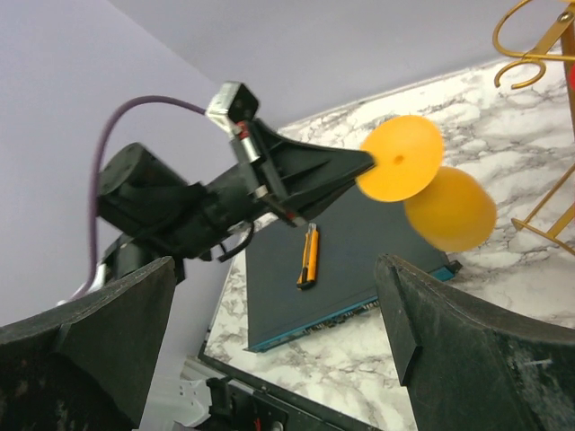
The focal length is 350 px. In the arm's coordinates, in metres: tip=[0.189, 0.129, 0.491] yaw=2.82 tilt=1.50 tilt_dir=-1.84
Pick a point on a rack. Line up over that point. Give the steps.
Rack: pixel (527, 57)
Where the gripper would land: (528, 394)
Offset right in the image ≈ 0.137 m
Offset up in the image ≈ 0.192 m
Image right, in the arm's axes = (cos(yaw), sin(yaw)) = (cos(2.82), sin(2.82)) = (-0.949, 0.316)
Image up, in the arm's axes = (-sin(yaw), cos(yaw)) = (-0.316, -0.949)
Move = offset right · image right + offset up · image up = 0.137 · (-0.949, 0.316) + 0.192 · (-0.316, -0.949) = (-0.191, -0.139) m
Target = tip + move = (0.189, 0.129) + (-0.191, -0.139) = (-0.002, -0.010) m
Length of the move = √((-0.191)² + (-0.139)²) = 0.236 m
Lined up to begin with (within 0.02 m)? 0.236 ≥ 0.02, so no
